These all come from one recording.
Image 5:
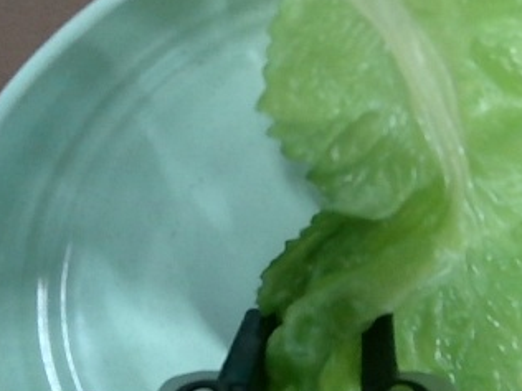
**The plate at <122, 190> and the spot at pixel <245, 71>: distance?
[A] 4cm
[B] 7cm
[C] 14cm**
A

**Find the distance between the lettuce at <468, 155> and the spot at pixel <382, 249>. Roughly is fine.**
3cm.

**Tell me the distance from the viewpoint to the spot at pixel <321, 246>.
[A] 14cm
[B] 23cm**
A

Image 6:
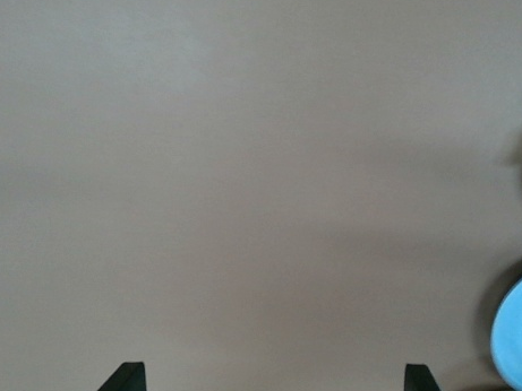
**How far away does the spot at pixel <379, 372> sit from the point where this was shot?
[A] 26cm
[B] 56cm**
B

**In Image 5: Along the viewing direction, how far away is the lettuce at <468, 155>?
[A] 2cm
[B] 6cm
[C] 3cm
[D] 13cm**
D

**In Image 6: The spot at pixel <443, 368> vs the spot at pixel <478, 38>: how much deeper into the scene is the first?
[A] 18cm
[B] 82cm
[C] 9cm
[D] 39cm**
C

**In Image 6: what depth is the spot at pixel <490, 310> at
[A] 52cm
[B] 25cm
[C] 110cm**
A

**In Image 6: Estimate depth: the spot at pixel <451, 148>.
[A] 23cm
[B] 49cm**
B

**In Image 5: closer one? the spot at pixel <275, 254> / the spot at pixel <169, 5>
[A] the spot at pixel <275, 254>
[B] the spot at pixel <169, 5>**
B

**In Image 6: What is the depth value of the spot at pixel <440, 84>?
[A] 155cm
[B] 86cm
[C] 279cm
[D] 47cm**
D

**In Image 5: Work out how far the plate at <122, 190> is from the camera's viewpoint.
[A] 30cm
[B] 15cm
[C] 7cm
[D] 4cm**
B

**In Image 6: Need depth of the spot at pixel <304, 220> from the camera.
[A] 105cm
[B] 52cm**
B

